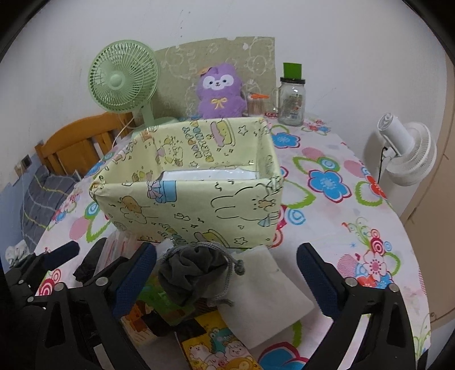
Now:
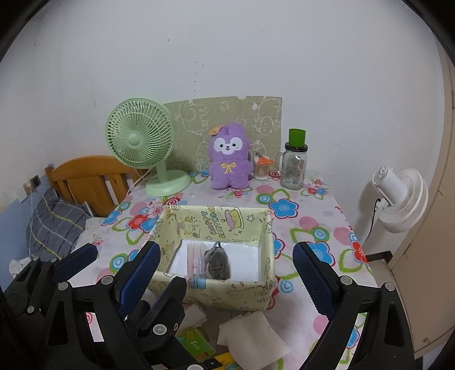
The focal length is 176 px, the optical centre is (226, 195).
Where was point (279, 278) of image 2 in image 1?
[285, 206]
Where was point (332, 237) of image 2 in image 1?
[343, 168]
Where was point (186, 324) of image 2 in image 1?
[158, 269]
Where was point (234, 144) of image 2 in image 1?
[224, 80]
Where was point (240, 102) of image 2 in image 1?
[230, 43]
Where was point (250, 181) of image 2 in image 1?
hidden
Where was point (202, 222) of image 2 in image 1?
[184, 143]
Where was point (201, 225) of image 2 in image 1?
[184, 146]
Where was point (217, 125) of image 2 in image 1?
[206, 67]
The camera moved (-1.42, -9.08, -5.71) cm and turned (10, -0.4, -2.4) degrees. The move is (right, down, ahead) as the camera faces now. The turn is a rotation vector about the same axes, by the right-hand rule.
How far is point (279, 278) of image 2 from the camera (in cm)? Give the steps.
In image 1: (285, 206)
Lens distortion: too large to triangulate
Depth by eye ≈ 28.3 cm
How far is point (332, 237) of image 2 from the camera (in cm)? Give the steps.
In image 1: (343, 168)
Lens distortion: too large to triangulate
Depth by eye ≈ 34.6 cm
